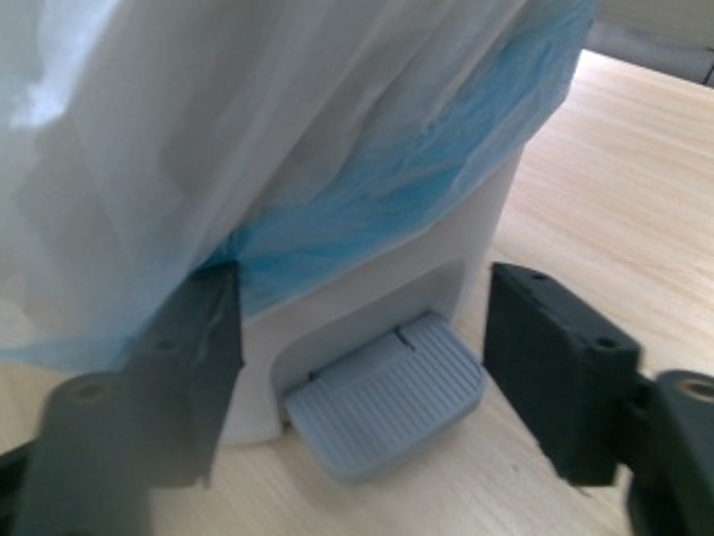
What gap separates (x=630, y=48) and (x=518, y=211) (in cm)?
179.6

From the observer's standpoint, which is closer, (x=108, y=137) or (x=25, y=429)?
(x=108, y=137)

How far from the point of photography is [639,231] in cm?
26.8

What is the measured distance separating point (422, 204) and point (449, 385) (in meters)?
0.092

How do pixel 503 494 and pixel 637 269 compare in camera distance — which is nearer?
pixel 503 494

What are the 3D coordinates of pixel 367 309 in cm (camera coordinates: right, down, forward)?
(0.3, 1.6, 18.5)

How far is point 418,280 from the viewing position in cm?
19.2

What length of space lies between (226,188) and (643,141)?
31.8 cm

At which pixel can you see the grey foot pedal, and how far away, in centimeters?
[387,396], 19.7 centimeters

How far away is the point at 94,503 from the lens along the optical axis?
51mm

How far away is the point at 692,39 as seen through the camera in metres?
1.274

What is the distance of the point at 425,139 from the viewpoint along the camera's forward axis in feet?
0.388

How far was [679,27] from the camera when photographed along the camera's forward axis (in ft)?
4.195

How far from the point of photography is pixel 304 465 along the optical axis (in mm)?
186

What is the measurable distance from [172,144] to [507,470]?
16.8 centimetres

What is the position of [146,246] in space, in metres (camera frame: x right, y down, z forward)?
(-0.040, -0.004, 0.089)

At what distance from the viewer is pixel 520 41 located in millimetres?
118

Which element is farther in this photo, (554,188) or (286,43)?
(554,188)
